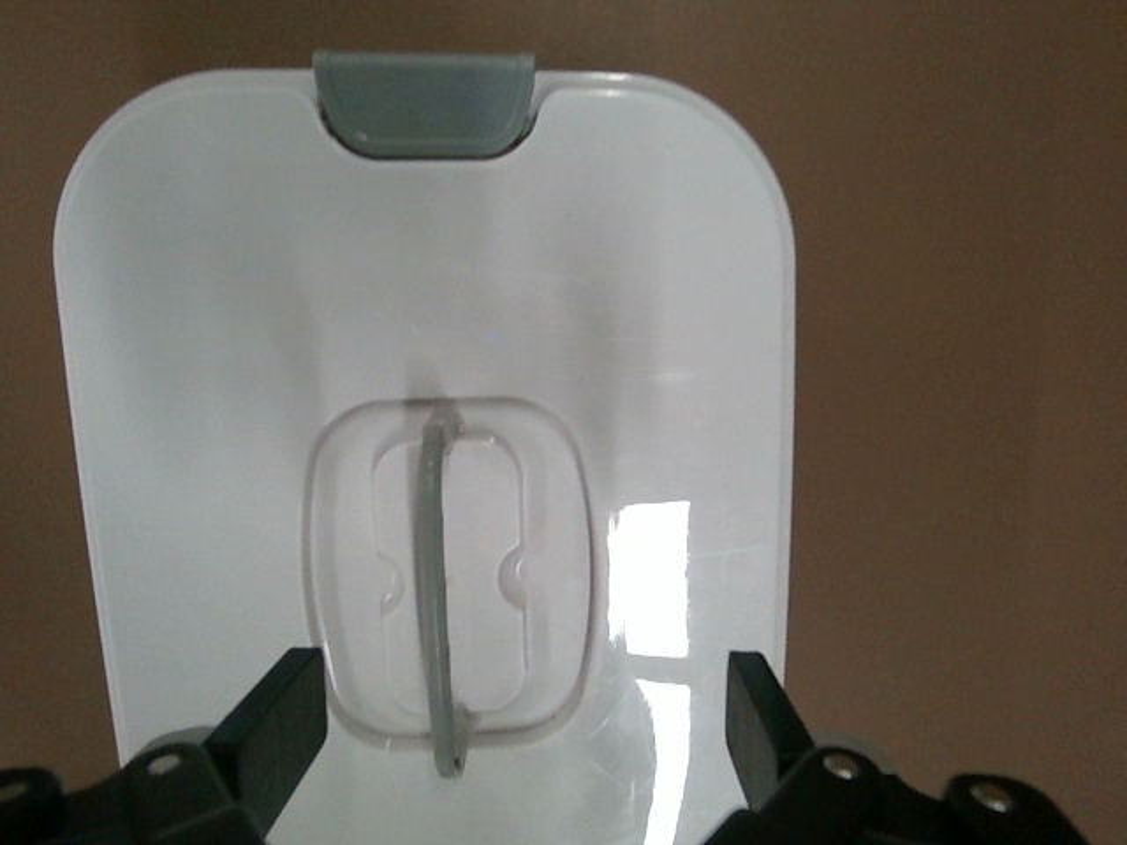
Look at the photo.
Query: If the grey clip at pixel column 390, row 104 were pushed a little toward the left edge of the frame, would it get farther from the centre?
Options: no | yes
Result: yes
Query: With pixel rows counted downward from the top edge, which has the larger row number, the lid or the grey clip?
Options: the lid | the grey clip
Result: the lid
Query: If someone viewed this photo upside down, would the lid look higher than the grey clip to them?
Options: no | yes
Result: yes
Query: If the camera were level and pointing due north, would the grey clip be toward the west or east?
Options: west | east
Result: west
